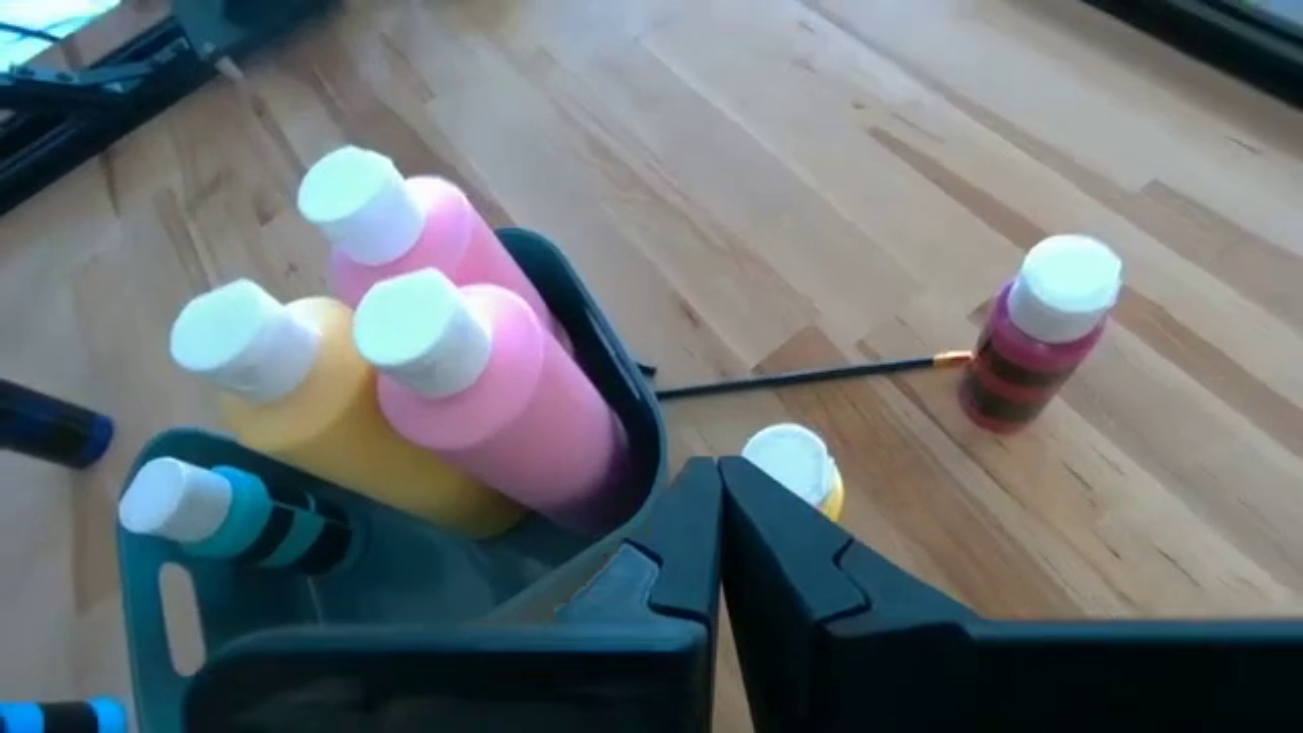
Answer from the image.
**If one person said the yellow bottle at (269, 347) is left of the smooth plastic bottle at (491, 398) and another said the smooth plastic bottle at (491, 398) is left of the yellow bottle at (269, 347), which claim would be wrong, the first claim or the second claim?**
the second claim

**When pixel columns are numbered from the left, which object has the smaller column index, the smooth plastic bottle at (491, 398) or the yellow bottle at (269, 347)?**
the yellow bottle

